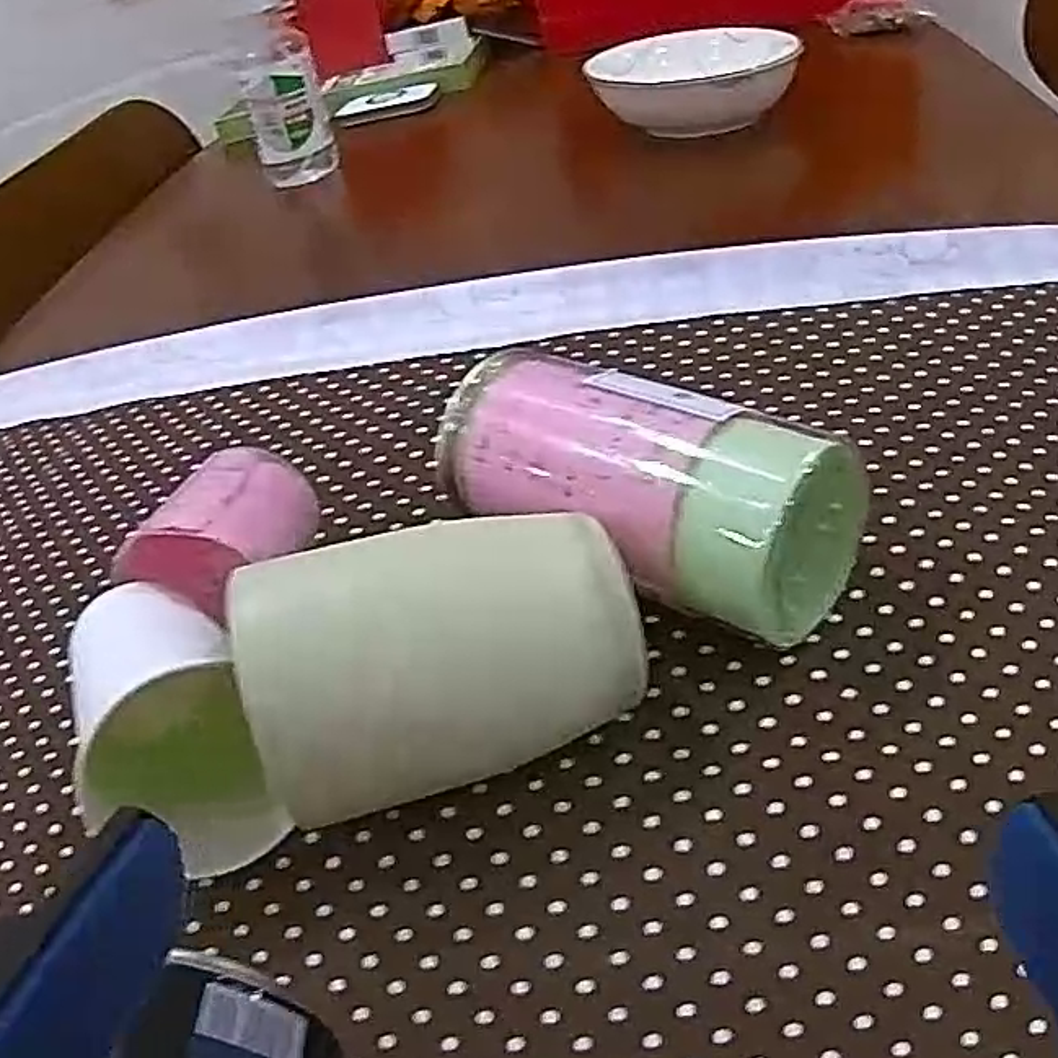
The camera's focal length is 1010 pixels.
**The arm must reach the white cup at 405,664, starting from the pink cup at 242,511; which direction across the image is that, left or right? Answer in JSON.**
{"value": "right"}

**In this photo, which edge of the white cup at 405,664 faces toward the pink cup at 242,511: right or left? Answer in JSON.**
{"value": "left"}

